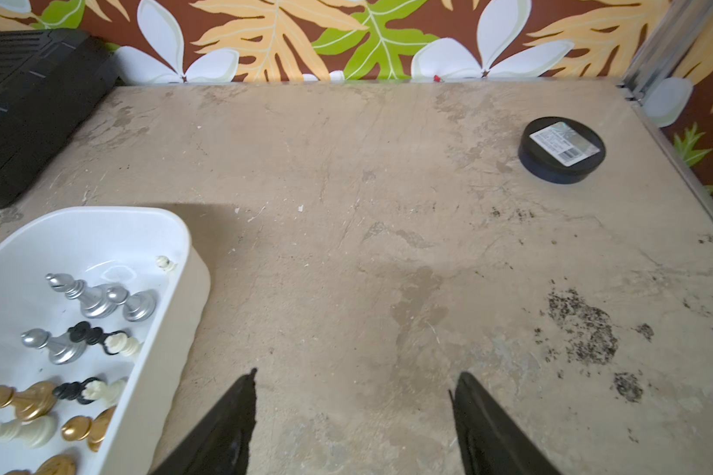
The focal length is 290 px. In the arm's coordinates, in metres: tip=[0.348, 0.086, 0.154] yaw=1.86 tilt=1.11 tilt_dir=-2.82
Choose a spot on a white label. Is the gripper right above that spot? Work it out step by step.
White label: pixel (560, 140)
Spot straight below the gripper: (367, 427)
Error right in the image ≈ 0.220 m
Error up in the image ≈ 0.251 m
Image right, in the arm's axes = (cos(yaw), sin(yaw)) = (cos(1.86), sin(1.86)) = (-0.285, 0.958)
Image up, in the arm's axes = (-sin(yaw), cos(yaw)) = (-0.958, -0.285)
Move = error right × image right + error up × image up = 0.220 × (-0.285, 0.958) + 0.251 × (-0.958, -0.285) = (-0.303, 0.139) m
New position = tip + move = (0.348, 0.086) + (-0.303, 0.139) = (0.045, 0.225) m
Distance to move = √((-0.303)² + 0.139²) = 0.333 m
Lined up (within 0.02 m)? 0.333 ≥ 0.02, so no
